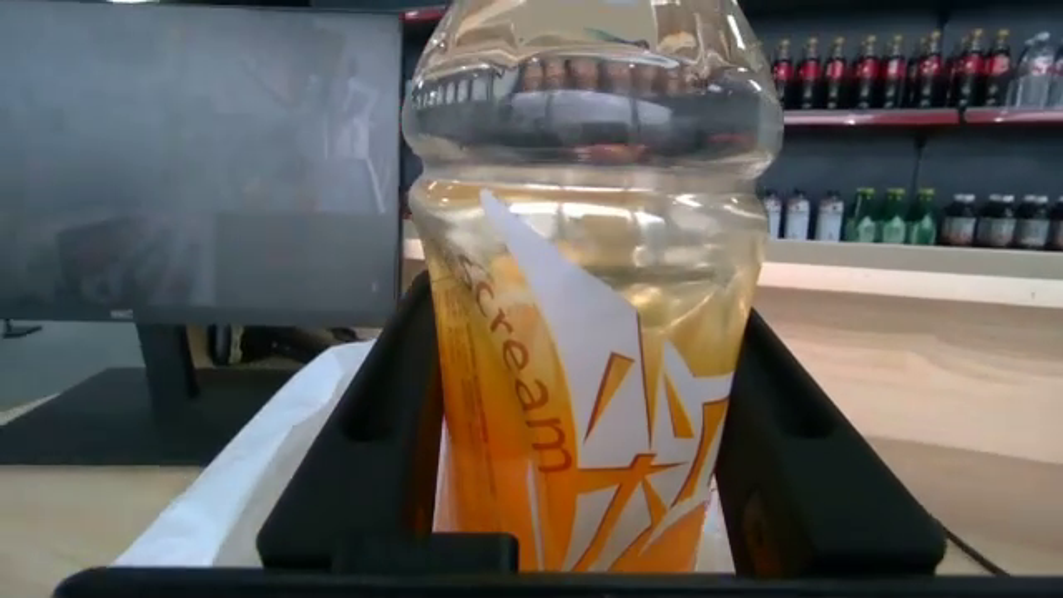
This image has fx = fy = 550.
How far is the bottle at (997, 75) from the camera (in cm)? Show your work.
Physical span ≈ 17.8 cm
Edges: (997, 34), (997, 105)
Span in pixels = 105 − 34 = 71 px
Distance = focal length × physical span / span in pixels = 550 × 17.8 / 71 = 137.9 cm
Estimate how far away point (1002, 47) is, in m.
1.347
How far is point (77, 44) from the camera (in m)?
0.463
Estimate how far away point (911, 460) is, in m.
0.450
